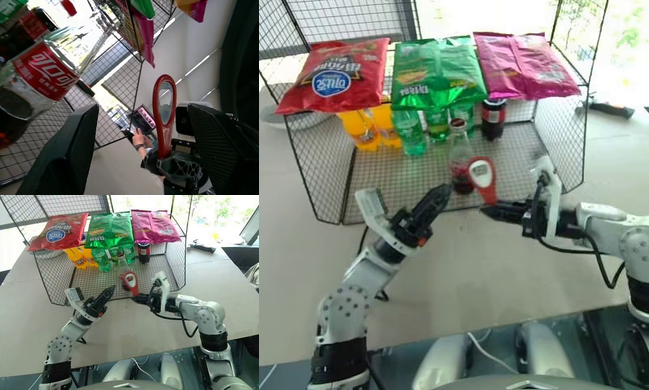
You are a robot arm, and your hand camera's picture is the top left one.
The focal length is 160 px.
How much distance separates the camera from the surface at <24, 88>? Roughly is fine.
roughly 0.14 m

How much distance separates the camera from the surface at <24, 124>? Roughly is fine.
roughly 0.15 m

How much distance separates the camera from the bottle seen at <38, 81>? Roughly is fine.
roughly 0.14 m

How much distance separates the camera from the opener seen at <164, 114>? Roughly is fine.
roughly 0.14 m

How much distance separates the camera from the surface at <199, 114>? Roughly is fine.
roughly 0.09 m

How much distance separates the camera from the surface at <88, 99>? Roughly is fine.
roughly 0.64 m

